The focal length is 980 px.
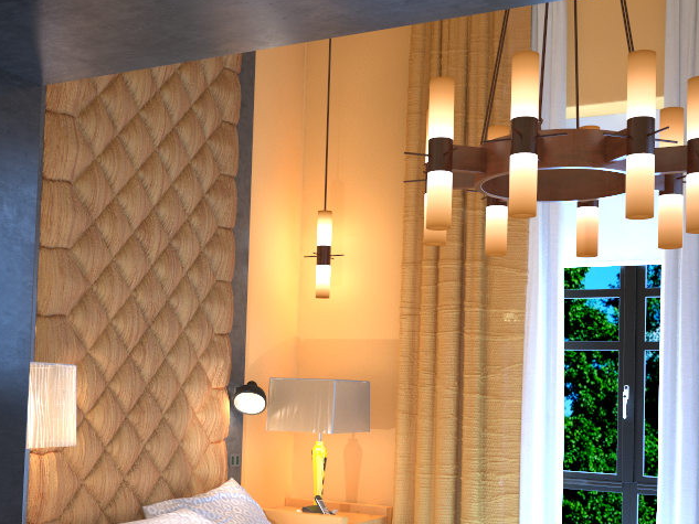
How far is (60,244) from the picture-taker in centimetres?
417

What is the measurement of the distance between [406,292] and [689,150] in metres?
2.46

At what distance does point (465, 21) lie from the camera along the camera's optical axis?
229 inches

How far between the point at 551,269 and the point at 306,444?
1865 mm

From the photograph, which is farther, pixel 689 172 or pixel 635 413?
pixel 635 413

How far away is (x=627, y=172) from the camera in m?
3.23

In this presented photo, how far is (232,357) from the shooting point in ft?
17.8

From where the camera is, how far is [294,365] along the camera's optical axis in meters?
6.19

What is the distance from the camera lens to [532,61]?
326 cm

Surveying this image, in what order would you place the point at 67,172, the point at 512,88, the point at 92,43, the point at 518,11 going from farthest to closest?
1. the point at 518,11
2. the point at 67,172
3. the point at 512,88
4. the point at 92,43

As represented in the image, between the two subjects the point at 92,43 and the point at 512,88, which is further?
the point at 512,88

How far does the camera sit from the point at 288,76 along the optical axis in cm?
626

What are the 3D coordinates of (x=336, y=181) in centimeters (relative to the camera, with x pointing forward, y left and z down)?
(625, 9, -51)

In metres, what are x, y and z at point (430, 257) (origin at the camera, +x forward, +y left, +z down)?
(5.68, -0.46, -0.02)

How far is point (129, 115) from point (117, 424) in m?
1.45

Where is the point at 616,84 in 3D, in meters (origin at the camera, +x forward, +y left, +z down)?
(5.58, -1.46, -0.97)

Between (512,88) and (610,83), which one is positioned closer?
(512,88)

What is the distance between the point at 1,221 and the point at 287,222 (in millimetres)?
3889

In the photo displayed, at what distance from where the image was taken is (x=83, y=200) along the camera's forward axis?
4340 millimetres

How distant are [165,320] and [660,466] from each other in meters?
2.66

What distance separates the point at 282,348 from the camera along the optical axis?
606 cm

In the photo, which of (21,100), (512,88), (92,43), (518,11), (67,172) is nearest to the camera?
(92,43)

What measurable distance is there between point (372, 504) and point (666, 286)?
83.0 inches
